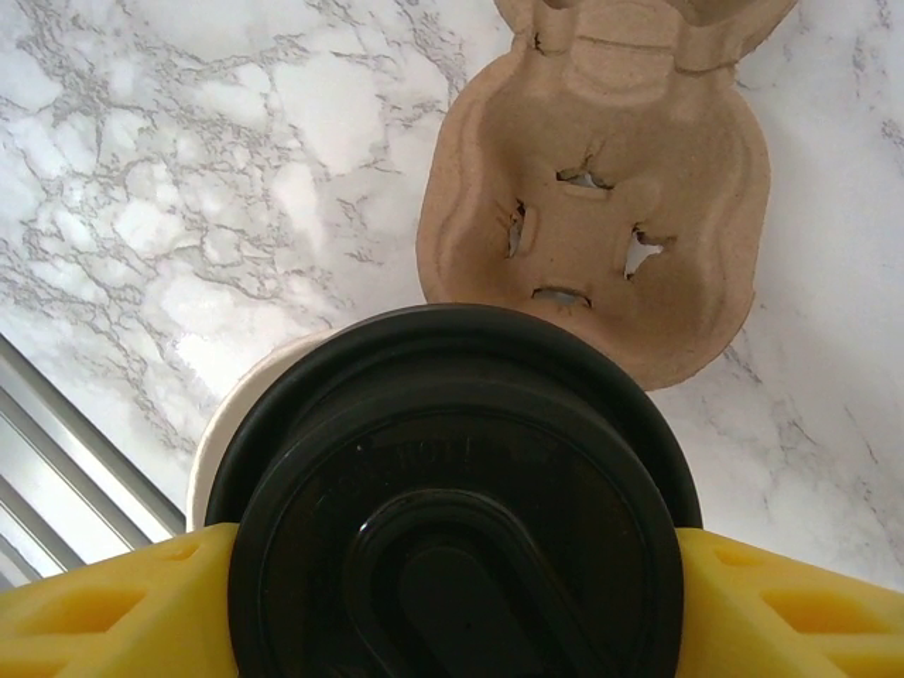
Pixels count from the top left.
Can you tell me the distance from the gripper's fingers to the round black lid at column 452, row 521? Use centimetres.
1.7 cm

